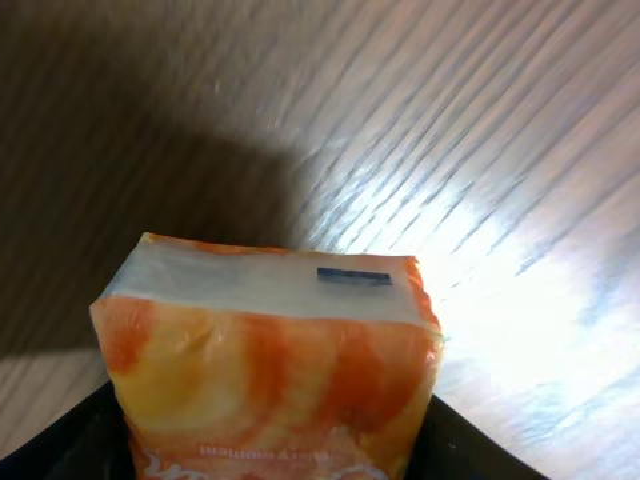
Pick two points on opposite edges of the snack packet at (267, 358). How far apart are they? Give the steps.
True size ≈ 5.0 cm
Edges: (103, 355), (439, 363)
Apparent size = √((439 − 103)² + (363 − 355)²) = 336 px
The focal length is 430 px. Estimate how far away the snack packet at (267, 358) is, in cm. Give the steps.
Depth = focal length × true size / apparent size = 430 × 5.0 / 336 = 6.4 cm
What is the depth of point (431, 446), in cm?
6.8
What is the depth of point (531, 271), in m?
0.119
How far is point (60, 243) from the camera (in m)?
0.094
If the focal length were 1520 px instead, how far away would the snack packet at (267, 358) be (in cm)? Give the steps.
Depth = focal length × true size / apparent size = 1520 × 5.0 / 336 = 22.6 cm
